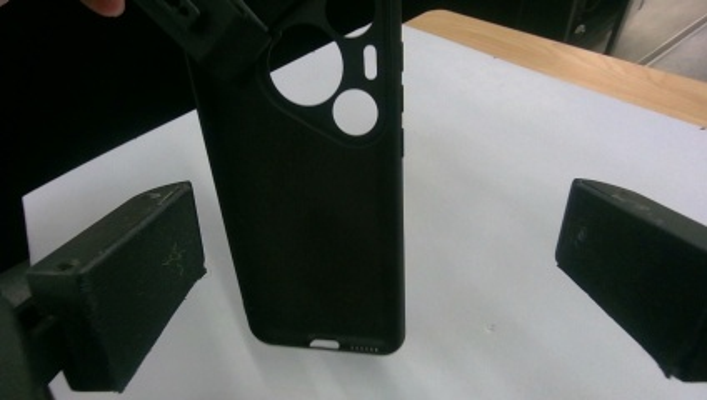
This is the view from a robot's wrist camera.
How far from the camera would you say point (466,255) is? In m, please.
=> 0.247 m.
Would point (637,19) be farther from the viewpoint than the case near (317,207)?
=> Yes.
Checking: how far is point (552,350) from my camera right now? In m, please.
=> 0.198 m.
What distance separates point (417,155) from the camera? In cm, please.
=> 32.3 cm.
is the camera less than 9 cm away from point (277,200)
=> No.
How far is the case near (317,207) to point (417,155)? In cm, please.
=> 19.4 cm.
